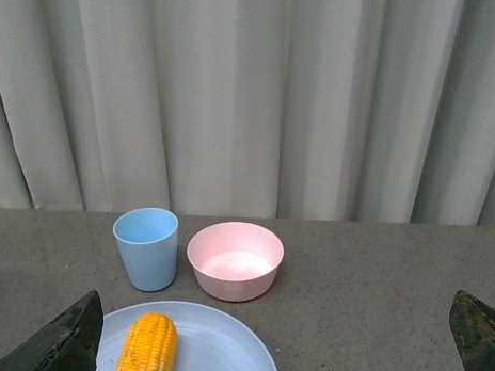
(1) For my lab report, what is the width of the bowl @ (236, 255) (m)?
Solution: 0.11m wide.
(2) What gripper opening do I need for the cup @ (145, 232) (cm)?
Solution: It measures about 7cm.
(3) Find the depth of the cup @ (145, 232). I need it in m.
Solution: About 0.55m from the camera.
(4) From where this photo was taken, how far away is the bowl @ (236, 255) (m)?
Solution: 0.59m.
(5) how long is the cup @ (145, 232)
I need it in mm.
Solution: Around 104mm, longest side.
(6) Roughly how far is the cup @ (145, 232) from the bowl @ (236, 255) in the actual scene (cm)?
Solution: ~13cm
